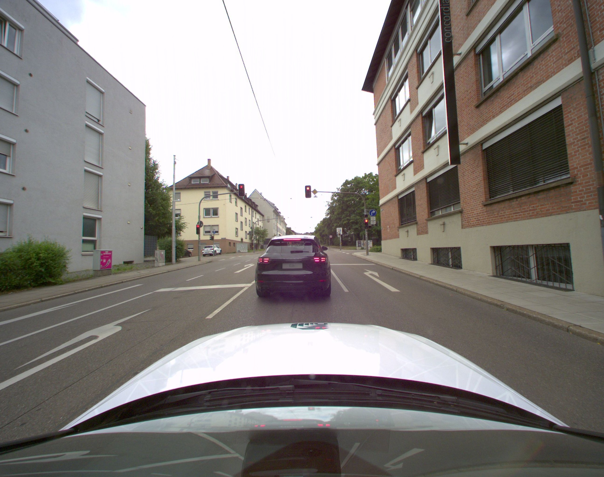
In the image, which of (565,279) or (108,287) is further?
(108,287)

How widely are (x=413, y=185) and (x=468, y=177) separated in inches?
185

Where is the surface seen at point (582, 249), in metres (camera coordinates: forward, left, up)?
(5.31, -6.50, -0.28)

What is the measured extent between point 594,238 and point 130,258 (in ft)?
73.8

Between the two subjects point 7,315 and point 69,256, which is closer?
point 7,315

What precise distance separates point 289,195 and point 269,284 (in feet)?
68.4

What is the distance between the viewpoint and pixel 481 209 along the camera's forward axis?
8.38 m

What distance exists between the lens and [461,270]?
910cm

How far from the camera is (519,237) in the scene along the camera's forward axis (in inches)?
271

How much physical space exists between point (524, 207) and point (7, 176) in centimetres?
1983

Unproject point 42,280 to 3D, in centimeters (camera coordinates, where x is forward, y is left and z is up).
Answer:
(878, 1024, -166)

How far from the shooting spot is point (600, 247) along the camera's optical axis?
4.87m

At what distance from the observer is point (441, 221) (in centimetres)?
1079

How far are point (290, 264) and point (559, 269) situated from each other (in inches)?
278

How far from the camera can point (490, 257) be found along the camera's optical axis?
26.3ft

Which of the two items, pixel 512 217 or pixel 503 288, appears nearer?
pixel 503 288

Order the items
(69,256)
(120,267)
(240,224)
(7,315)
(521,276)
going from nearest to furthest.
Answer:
(7,315), (521,276), (69,256), (120,267), (240,224)

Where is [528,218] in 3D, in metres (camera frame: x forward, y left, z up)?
(6.60, -6.49, 0.54)

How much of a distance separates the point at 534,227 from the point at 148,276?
51.5 ft

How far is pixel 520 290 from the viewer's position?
574 cm

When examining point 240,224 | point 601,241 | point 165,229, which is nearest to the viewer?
point 601,241

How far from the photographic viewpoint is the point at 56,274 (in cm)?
922

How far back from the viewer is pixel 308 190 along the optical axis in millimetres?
19323
